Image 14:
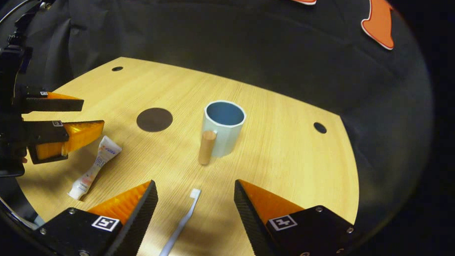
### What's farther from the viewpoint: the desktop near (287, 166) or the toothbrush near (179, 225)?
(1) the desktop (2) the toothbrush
(1) the desktop

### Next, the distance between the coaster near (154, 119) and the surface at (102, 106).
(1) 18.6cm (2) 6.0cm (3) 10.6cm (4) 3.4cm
(1) 18.6cm

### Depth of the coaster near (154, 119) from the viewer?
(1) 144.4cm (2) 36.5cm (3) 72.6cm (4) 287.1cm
(2) 36.5cm

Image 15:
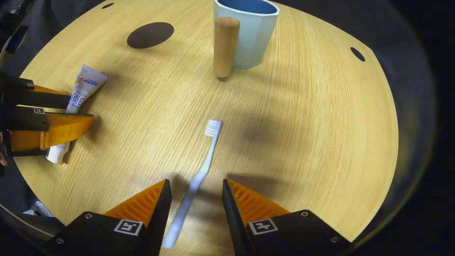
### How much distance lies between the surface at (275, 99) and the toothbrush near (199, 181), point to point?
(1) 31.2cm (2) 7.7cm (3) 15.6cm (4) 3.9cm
(3) 15.6cm

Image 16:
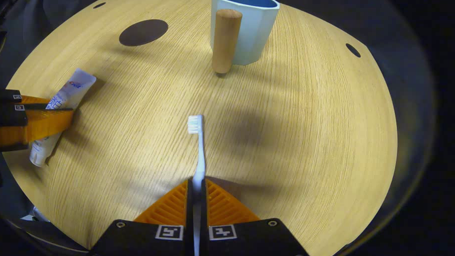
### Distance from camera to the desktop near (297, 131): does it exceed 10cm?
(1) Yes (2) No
(1) Yes

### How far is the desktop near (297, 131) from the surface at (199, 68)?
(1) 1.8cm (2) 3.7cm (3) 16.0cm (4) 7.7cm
(3) 16.0cm

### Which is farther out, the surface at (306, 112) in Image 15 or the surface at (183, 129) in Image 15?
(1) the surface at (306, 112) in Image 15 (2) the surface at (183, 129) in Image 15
(1) the surface at (306, 112) in Image 15

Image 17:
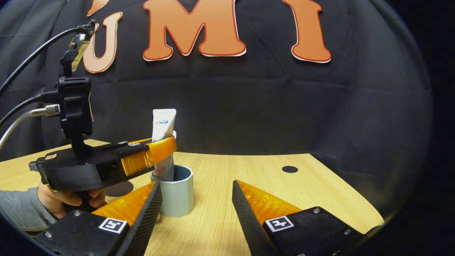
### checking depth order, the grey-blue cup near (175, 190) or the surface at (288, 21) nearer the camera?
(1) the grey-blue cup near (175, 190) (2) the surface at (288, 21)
(1) the grey-blue cup near (175, 190)

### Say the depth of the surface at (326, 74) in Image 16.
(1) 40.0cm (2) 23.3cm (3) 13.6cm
(2) 23.3cm

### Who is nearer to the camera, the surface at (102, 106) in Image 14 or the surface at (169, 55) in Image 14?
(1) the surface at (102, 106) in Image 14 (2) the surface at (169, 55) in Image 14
(1) the surface at (102, 106) in Image 14

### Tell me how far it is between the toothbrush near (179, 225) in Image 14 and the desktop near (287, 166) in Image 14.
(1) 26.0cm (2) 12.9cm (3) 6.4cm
(1) 26.0cm

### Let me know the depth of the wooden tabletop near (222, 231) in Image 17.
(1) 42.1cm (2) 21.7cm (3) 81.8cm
(2) 21.7cm

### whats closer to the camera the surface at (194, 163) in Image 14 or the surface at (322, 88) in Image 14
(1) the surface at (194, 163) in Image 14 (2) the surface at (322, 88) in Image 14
(1) the surface at (194, 163) in Image 14

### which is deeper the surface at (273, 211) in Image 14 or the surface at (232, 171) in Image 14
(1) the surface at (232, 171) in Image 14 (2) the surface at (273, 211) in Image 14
(1) the surface at (232, 171) in Image 14

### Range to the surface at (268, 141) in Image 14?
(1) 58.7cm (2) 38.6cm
(2) 38.6cm

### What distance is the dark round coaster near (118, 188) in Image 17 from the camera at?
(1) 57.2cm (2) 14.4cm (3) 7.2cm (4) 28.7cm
(4) 28.7cm

